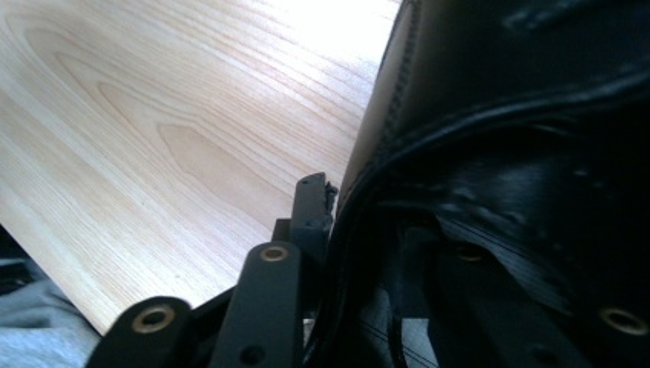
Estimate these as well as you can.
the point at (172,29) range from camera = 19.3 cm.
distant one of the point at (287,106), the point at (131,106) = The point at (131,106).
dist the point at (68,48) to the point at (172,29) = 8.9 cm.
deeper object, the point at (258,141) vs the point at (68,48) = The point at (68,48).
